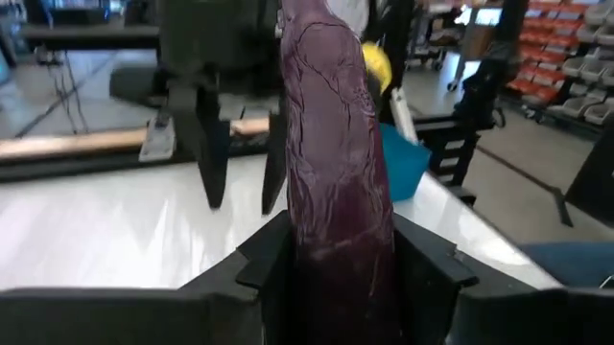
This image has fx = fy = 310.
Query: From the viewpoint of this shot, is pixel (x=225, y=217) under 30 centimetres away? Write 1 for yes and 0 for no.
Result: 0
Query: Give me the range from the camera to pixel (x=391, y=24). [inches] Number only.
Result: 19.3
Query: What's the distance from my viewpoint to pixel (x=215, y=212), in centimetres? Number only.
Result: 41.2
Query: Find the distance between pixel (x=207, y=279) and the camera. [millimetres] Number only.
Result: 61
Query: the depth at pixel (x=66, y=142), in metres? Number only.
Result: 0.550
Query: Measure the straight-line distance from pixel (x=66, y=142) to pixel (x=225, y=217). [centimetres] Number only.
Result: 37.4
